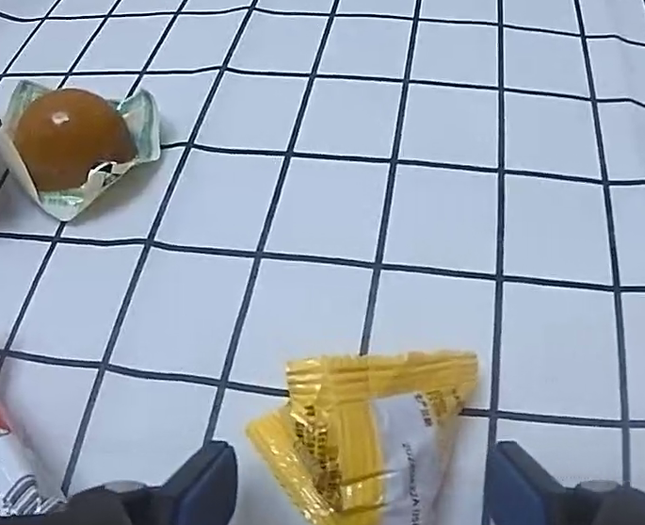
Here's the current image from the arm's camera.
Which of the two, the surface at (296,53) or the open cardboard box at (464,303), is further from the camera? The camera can't see the open cardboard box from here.
